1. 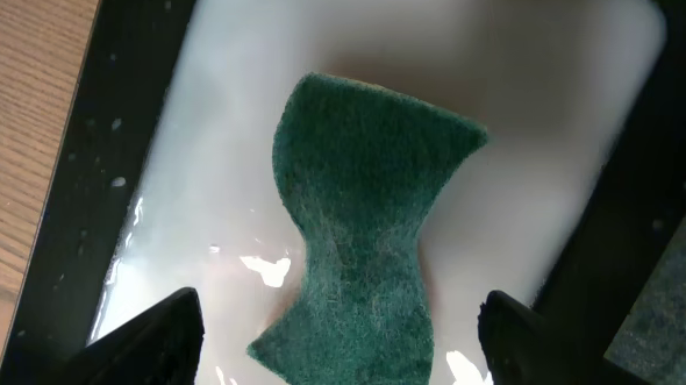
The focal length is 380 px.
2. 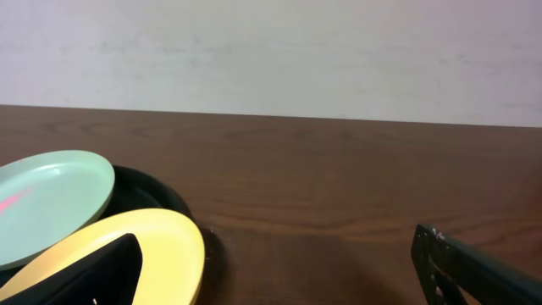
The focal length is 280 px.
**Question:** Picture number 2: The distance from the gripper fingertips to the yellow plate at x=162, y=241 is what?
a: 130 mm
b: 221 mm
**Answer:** b

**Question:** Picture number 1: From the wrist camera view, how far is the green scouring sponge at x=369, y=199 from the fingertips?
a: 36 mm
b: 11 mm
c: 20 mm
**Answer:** a

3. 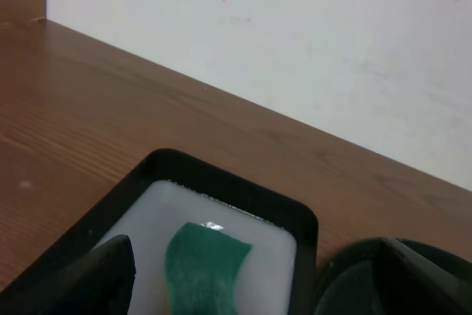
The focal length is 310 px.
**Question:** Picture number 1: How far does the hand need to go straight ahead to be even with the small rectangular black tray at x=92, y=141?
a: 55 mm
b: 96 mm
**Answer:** a

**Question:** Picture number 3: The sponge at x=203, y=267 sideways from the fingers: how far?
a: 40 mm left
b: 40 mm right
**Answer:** a

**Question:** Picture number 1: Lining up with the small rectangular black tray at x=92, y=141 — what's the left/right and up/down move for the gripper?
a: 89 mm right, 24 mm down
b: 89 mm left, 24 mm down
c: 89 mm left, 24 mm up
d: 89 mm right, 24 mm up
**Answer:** c

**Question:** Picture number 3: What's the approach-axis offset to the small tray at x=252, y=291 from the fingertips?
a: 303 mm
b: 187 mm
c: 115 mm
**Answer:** c

